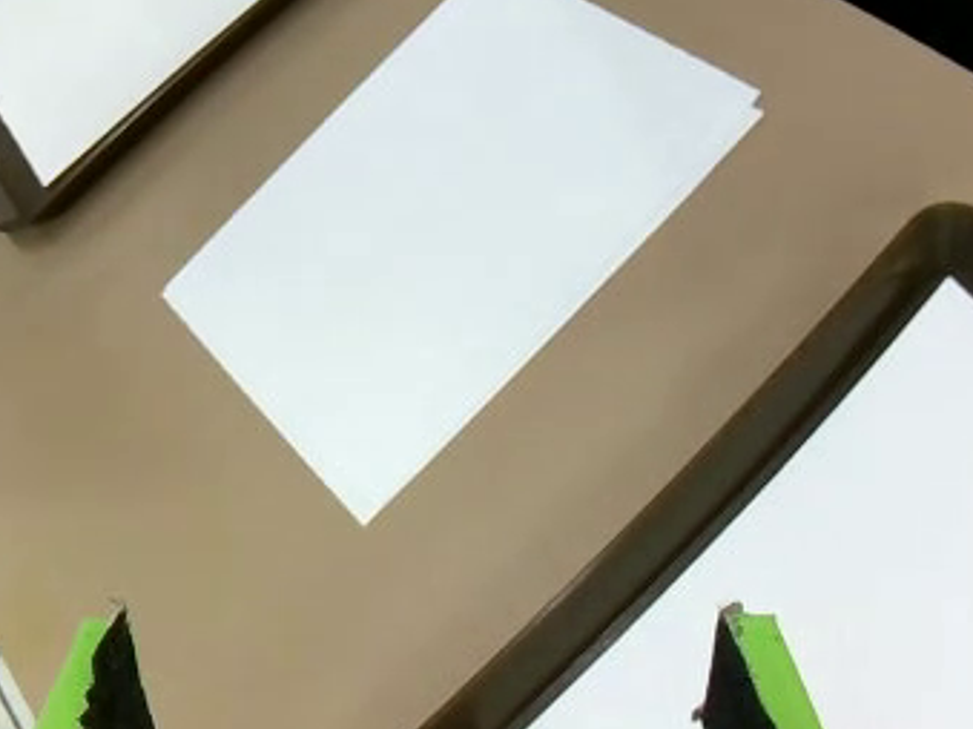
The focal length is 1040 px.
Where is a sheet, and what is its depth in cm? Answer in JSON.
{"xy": [526, 136], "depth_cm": 56.6}
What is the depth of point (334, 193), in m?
0.596
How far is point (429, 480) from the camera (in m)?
0.497
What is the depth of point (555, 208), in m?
0.538
